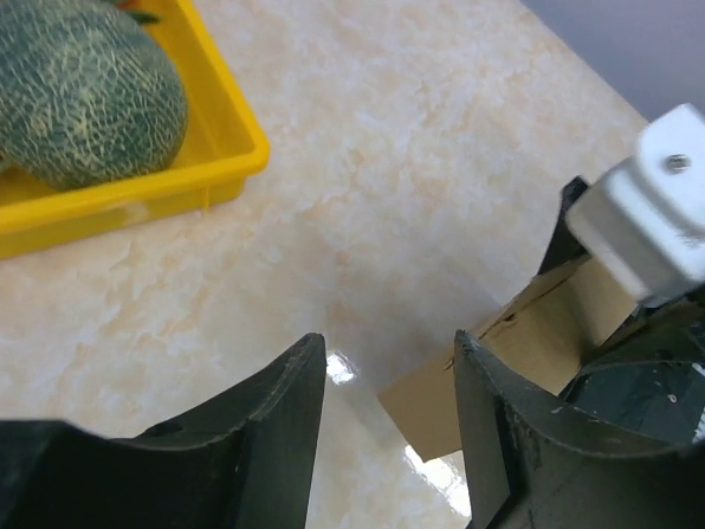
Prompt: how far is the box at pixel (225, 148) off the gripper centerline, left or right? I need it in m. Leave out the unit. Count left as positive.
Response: 0.132

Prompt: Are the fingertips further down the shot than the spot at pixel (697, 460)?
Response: no

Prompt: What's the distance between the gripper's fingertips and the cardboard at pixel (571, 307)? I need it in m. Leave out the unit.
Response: 0.170

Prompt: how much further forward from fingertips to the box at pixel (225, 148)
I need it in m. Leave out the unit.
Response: 0.242

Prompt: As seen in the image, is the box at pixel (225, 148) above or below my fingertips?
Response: above

